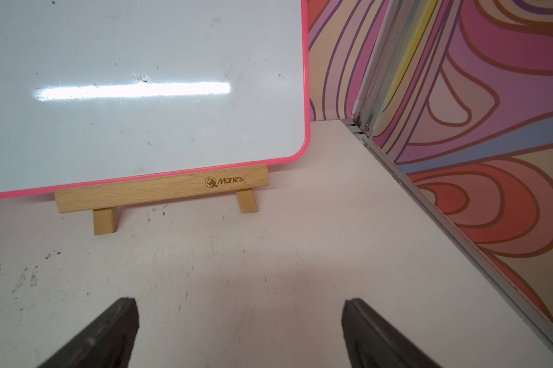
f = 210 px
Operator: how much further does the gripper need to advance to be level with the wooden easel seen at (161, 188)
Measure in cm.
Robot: 13.0 cm.
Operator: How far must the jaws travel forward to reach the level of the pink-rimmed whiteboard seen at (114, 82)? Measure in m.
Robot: 0.149 m.
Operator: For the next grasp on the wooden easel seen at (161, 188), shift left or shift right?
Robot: Left.
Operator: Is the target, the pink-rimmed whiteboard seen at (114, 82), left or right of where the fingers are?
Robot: Left.
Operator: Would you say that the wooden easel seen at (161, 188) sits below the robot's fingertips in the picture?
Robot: No.
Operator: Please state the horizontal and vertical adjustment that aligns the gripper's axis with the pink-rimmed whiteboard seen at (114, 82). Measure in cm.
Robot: 12.0 cm left / 8.3 cm up.
